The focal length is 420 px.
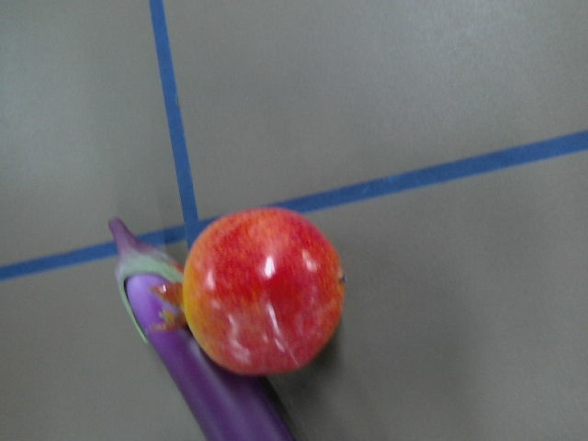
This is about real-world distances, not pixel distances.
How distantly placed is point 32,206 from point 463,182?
0.285 m

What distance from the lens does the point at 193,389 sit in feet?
0.719

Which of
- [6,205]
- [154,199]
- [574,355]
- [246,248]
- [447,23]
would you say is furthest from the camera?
[6,205]

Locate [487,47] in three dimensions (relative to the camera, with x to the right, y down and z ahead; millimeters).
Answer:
(107, -96, 235)

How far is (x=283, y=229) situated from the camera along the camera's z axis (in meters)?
0.191

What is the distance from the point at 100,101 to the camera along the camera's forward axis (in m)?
0.292

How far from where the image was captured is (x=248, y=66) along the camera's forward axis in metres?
0.268

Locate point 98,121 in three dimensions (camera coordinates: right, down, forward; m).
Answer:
(-0.134, -0.067, 0.291)

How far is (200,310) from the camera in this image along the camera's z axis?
0.620ft

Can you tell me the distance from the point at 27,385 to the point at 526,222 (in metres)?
0.328

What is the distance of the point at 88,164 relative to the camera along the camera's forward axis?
29.0 centimetres

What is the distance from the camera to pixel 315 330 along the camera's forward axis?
19.0 cm

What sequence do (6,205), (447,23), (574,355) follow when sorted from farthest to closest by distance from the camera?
1. (6,205)
2. (447,23)
3. (574,355)

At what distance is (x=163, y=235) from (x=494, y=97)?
0.694 ft

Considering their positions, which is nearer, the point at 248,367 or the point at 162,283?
the point at 248,367

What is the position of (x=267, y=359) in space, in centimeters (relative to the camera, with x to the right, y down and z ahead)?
(-1.2, 6.3, 18.9)

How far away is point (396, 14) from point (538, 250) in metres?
0.155

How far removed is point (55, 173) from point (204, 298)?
180 mm

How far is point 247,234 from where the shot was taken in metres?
0.188

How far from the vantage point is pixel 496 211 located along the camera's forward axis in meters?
0.226

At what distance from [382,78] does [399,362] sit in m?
0.161

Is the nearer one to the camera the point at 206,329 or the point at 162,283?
the point at 206,329

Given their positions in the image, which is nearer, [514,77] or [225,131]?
[514,77]
